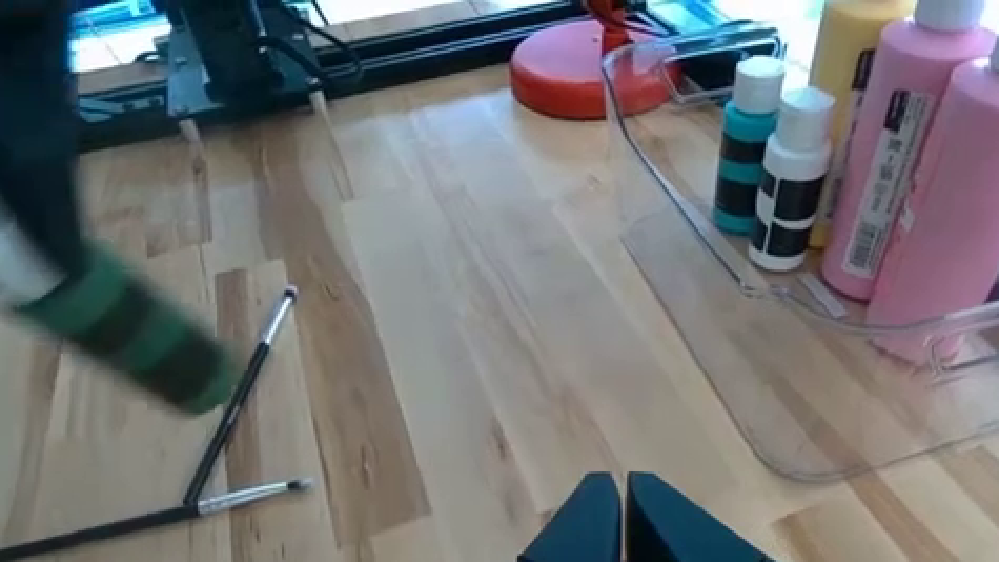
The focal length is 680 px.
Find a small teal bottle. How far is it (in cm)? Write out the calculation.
Pixel: (758, 76)
Edge pixels: (727, 229), (762, 56)
Span in the image = √((762 - 727)² + (229 - 56)²) = 177 px
True span ≈ 10.2 cm
Distance = focal length · true span / span in the image = 680 · 10.2 / 177 = 39.2 cm
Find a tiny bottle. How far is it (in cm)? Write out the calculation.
Pixel: (796, 161)
Edge pixels: (770, 267), (813, 89)
Span in the image = √((813 - 770)² + (267 - 89)²) = 183 px
True span ≈ 10.3 cm
Distance = focal length · true span / span in the image = 680 · 10.3 / 183 = 38.3 cm
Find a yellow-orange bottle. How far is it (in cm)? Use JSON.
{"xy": [842, 45], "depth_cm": 33.9}
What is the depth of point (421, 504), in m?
0.31
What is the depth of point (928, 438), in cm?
32.4
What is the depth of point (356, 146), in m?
0.54
